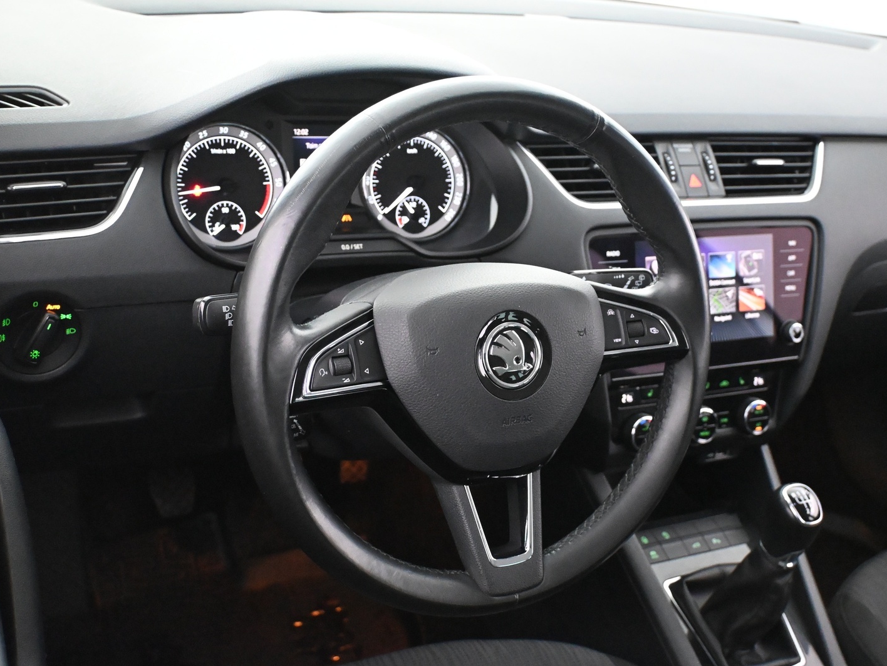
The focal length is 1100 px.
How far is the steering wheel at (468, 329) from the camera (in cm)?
76.4
